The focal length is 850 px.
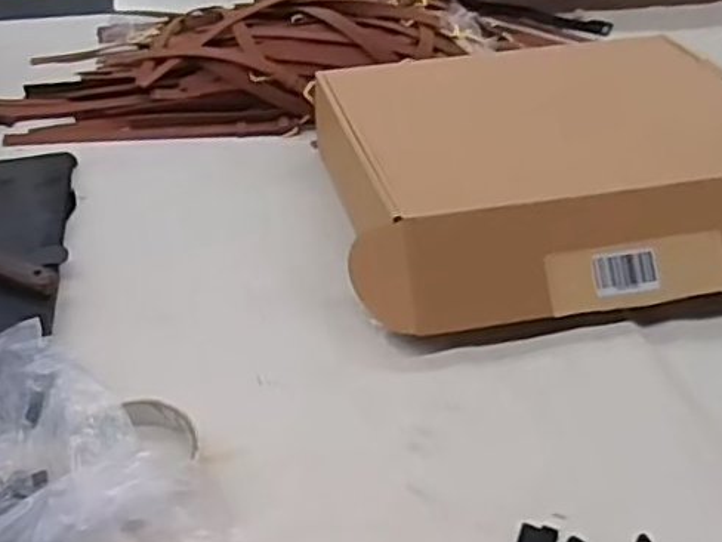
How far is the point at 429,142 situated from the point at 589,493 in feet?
1.092

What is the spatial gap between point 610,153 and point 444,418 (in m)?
0.314

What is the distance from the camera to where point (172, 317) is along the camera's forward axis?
637mm

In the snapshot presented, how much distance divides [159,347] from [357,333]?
0.144 metres

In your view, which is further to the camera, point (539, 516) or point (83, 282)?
point (83, 282)

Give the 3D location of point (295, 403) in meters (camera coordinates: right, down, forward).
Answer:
(-0.045, 0.087, 0.572)

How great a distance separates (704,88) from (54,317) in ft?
1.946

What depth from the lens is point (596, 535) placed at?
498mm

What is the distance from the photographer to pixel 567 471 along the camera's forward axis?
0.533 m

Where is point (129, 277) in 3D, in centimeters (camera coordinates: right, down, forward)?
(-18.4, 0.5, 66.6)

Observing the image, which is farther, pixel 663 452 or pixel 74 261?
pixel 74 261

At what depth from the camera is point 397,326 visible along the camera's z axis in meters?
0.616

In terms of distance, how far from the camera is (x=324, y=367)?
59.7 centimetres

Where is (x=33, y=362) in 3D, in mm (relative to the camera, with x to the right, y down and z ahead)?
(-197, 55, 502)

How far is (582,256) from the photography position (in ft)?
2.069

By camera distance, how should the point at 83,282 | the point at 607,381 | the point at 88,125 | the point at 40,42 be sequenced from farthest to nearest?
the point at 40,42, the point at 88,125, the point at 83,282, the point at 607,381

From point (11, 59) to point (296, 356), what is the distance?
0.646m

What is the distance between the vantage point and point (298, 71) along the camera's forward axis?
873 millimetres

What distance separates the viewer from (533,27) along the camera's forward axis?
3.773ft

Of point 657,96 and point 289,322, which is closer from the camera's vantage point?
point 289,322

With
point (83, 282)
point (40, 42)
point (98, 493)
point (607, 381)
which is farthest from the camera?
point (40, 42)

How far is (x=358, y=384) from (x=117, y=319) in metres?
0.191

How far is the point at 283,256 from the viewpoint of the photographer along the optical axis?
2.254 ft
